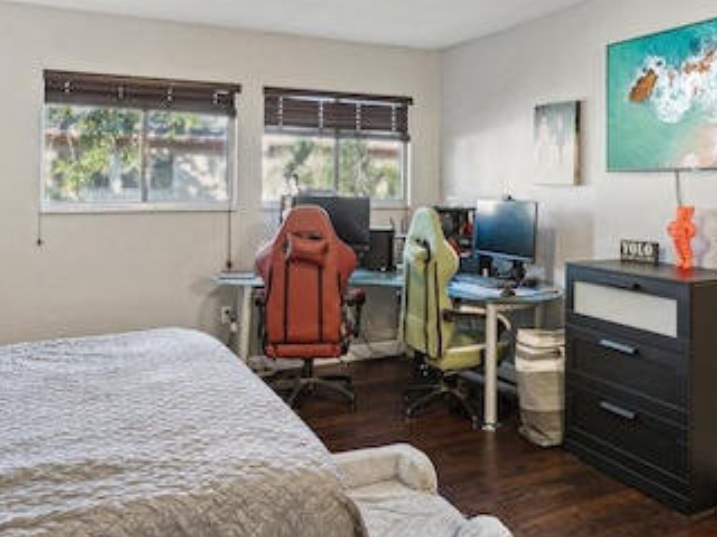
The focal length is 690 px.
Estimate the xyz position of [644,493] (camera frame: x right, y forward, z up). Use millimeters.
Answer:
(1284, 3096, -994)

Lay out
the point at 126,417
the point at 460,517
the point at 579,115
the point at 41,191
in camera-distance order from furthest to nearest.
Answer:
the point at 41,191
the point at 579,115
the point at 460,517
the point at 126,417

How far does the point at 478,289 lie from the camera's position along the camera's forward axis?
4154 millimetres

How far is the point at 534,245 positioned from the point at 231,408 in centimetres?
257

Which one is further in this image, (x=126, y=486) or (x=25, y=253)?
(x=25, y=253)

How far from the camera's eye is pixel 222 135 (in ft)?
16.7

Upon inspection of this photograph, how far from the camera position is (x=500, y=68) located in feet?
15.8

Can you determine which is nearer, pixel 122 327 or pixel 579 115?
pixel 579 115

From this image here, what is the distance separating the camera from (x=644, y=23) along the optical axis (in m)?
3.47

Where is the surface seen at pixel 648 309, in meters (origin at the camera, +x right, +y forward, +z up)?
(1.31, 3.01, -0.18)

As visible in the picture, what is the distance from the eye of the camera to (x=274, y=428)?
2.05 metres

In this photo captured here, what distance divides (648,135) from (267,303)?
235cm

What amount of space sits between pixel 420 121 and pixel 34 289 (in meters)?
3.01

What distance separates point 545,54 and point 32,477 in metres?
3.71

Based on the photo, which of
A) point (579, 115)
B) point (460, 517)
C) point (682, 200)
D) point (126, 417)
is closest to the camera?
point (126, 417)

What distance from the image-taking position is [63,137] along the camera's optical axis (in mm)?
4774

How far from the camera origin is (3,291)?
4680 millimetres

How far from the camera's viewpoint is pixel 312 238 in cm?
412

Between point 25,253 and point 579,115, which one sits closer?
point 579,115

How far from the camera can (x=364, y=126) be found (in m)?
5.48

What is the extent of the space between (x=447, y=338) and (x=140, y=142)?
2.57m

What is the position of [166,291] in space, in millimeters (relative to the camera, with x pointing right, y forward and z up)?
(-1292, 5046, -133)

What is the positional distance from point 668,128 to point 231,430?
8.41ft
